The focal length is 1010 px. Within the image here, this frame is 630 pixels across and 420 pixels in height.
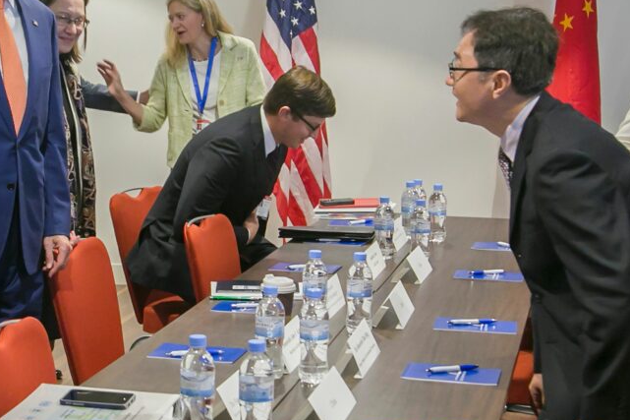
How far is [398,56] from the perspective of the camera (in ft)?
20.6

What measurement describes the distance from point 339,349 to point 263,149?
4.85 ft

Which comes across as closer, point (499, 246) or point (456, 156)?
point (499, 246)

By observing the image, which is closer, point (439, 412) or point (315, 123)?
point (439, 412)

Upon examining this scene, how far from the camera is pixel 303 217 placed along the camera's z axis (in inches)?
242

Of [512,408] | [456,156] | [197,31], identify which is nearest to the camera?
[512,408]

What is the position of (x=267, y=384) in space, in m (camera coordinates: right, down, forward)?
(-0.09, 0.34, 1.97)

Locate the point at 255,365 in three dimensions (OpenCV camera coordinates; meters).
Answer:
(-0.12, 0.30, 1.98)

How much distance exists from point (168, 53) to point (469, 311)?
2.76 meters

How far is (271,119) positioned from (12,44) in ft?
3.82

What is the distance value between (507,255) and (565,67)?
6.94 ft

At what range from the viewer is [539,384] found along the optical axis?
252 cm

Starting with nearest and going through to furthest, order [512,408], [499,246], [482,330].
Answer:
[482,330], [512,408], [499,246]

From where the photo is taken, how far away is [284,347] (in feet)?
8.11

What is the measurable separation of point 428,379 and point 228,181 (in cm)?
167

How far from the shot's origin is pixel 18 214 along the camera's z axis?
3130 millimetres

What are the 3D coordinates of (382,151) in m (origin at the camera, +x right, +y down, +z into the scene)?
(0.43, -0.37, 6.40)

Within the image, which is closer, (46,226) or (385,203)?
(46,226)

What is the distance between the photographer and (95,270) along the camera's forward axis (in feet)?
10.1

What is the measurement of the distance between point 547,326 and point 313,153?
3.99 metres

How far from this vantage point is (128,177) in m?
6.38

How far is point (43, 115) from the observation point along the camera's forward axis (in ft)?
10.5

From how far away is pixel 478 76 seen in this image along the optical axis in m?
2.26
